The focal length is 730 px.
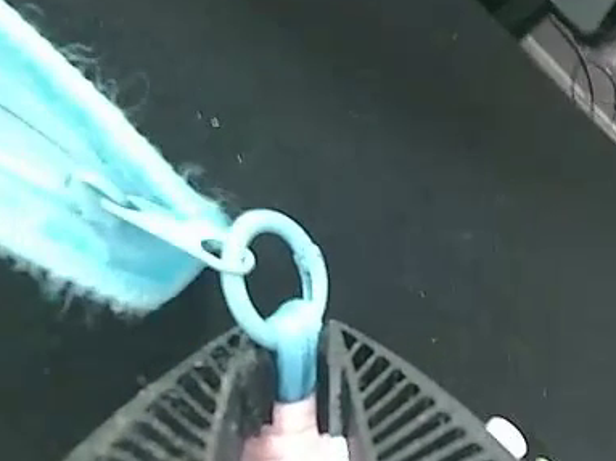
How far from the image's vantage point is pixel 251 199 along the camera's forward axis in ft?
1.133

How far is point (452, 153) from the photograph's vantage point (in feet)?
1.320

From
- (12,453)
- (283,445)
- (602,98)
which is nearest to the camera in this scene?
(283,445)

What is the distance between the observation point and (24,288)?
0.293 meters

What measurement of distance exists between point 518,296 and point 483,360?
45mm

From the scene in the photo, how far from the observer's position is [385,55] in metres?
0.412

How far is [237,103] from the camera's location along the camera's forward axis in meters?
0.364

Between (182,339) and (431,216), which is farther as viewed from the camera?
(431,216)

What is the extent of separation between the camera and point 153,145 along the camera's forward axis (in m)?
0.338

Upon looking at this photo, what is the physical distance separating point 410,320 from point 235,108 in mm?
135

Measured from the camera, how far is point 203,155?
346mm

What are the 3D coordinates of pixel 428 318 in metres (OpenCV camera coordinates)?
(0.059, 0.043, 0.354)

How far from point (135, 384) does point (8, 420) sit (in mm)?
46

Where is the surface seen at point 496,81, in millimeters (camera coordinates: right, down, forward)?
(114, -91, 437)

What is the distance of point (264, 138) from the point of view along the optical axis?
1.186ft

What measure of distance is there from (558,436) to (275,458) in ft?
0.839

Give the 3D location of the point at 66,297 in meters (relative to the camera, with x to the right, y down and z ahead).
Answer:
(-0.096, 0.027, 0.298)

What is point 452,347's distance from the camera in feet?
1.158

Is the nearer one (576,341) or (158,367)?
(158,367)

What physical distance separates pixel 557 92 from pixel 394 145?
0.134 meters

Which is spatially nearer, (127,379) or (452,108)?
(127,379)

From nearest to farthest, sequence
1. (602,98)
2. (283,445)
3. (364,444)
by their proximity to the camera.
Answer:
(364,444), (283,445), (602,98)

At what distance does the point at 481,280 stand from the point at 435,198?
0.050 metres
